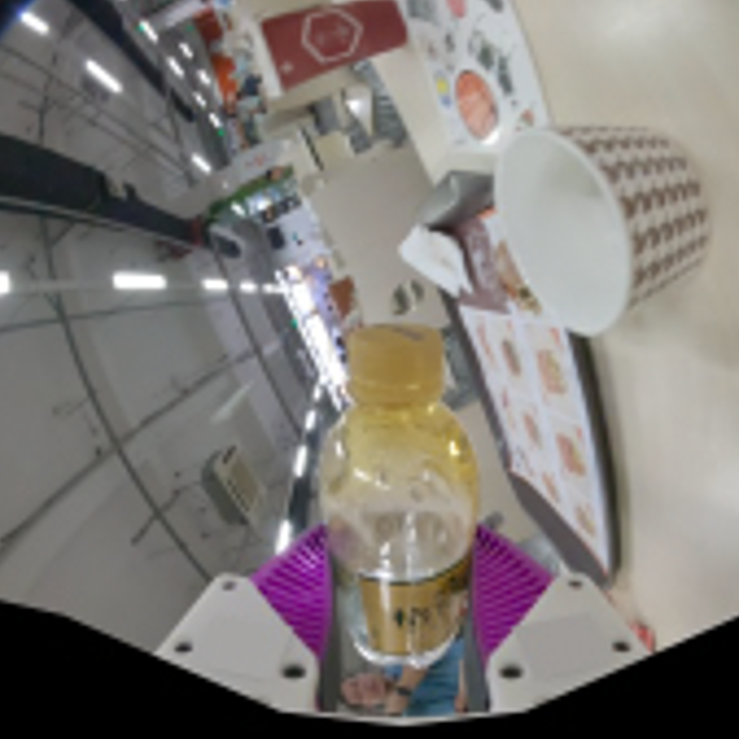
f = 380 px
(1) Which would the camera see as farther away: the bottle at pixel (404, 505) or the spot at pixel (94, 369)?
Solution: spot at pixel (94, 369)
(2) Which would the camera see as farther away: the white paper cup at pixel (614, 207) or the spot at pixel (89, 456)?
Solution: spot at pixel (89, 456)
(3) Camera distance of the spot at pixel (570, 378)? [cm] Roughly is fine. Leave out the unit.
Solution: 26
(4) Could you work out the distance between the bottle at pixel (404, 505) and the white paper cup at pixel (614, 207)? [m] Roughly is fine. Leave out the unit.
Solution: 0.10
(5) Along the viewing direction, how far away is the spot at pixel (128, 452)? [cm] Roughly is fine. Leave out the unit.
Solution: 343
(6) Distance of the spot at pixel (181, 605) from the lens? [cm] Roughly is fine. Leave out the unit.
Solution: 304
